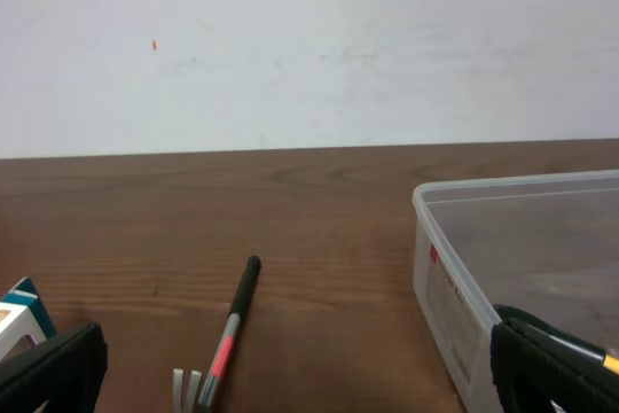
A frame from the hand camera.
The approach-axis offset between the TCP and the container at <549, 244> is 23.7 centimetres.
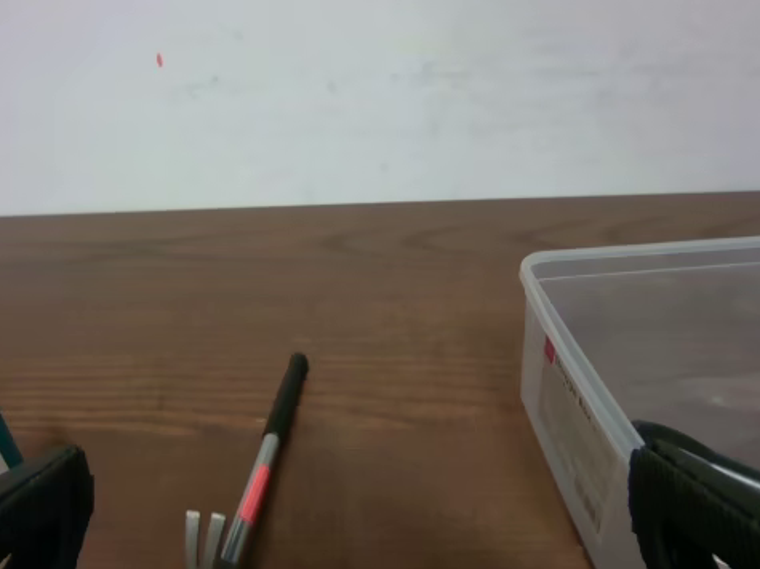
The approach-axis offset between the TCP and the container at <711, 338> is 23.6 centimetres.
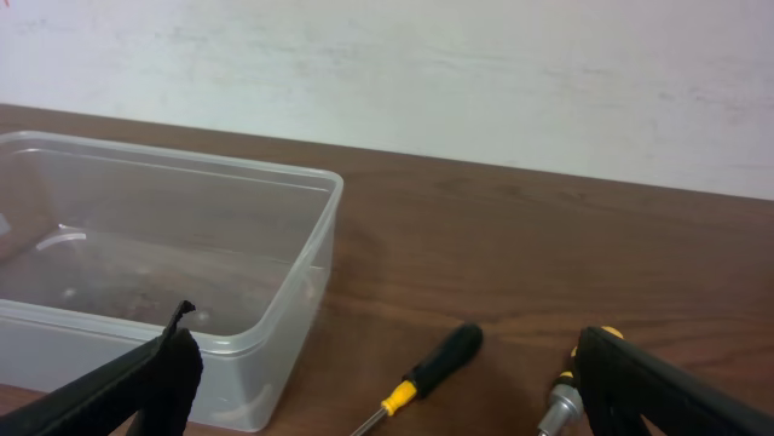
The approach-axis offset between the TCP and the silver shaft at <377, 417> is 10.3 centimetres.
